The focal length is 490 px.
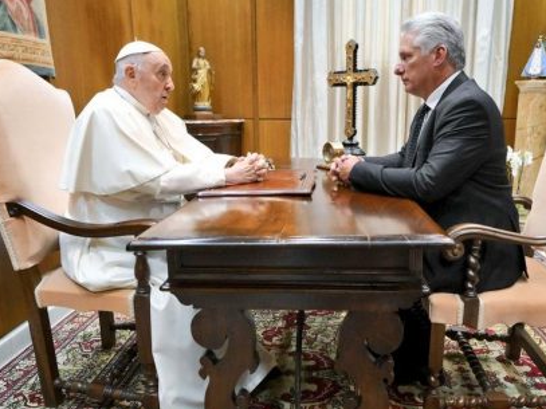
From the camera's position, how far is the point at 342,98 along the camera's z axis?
475cm

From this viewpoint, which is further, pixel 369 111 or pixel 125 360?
pixel 369 111

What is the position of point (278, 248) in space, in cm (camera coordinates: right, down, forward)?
(1, 10, 112)

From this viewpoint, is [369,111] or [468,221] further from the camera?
[369,111]

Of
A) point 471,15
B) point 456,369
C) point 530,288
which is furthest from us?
point 471,15

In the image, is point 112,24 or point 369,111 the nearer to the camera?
point 112,24

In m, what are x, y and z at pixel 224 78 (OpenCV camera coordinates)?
(-0.48, -1.26, 4.96)

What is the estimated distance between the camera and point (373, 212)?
139 centimetres

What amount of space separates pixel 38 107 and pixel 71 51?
3.60 feet

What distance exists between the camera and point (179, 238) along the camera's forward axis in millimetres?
1107

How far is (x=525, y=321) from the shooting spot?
62.6 inches

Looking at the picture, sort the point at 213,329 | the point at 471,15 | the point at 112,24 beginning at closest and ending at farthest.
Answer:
the point at 213,329 < the point at 112,24 < the point at 471,15

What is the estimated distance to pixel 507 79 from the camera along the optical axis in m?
4.64

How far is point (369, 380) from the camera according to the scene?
49.7 inches

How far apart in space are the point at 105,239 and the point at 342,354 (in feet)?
3.45

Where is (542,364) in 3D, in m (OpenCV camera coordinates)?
(1.04, 0.61, 1.83)

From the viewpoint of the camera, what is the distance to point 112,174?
5.77ft

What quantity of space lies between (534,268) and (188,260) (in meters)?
1.39

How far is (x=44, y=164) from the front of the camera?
6.49 feet

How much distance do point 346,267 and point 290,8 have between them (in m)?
4.15

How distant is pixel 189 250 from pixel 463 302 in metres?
0.95

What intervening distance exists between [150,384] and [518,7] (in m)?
4.59

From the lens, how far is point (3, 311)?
236 centimetres
